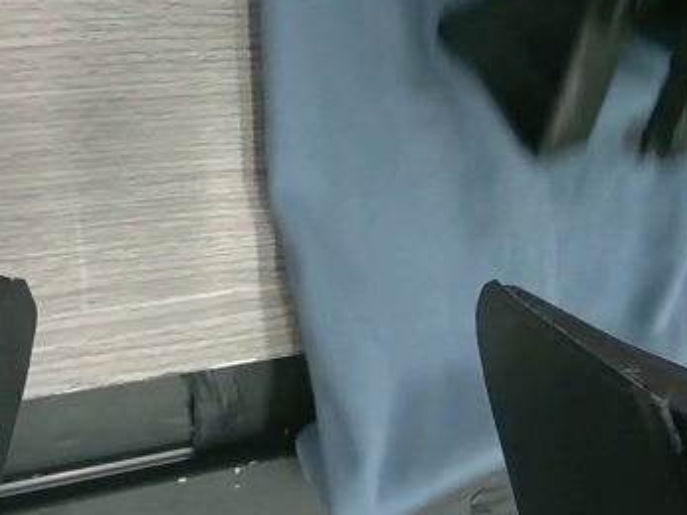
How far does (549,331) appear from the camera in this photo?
12.1 cm

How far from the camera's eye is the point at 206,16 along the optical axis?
26.2 centimetres

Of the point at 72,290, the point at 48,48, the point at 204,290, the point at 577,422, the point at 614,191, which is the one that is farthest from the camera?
the point at 614,191

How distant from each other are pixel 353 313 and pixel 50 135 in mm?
125

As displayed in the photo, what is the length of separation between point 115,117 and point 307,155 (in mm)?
69

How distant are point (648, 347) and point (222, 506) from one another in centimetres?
20.3

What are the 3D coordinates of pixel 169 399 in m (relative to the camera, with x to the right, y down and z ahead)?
(-0.067, 0.054, 0.296)

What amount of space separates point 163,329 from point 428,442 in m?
0.109

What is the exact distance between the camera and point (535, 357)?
0.412 ft

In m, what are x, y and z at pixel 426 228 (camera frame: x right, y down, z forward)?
(0.032, -0.011, 0.305)

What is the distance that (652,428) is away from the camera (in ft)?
0.296

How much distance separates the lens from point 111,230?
0.866ft

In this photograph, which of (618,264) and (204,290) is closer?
(204,290)

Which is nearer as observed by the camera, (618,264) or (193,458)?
(193,458)

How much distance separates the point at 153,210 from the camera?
269 mm

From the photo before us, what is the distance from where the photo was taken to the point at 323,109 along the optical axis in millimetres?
280

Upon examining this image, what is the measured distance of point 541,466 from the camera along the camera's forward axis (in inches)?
4.87

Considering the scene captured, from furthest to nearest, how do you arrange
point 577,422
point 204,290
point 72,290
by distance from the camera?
point 204,290, point 72,290, point 577,422

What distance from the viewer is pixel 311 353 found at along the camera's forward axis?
0.949ft

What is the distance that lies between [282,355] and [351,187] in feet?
0.236

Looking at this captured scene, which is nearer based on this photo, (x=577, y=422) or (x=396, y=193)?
(x=577, y=422)

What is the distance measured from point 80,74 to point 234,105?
5.5 centimetres

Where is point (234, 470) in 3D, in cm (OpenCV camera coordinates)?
(-4.3, 8.4, 31.0)
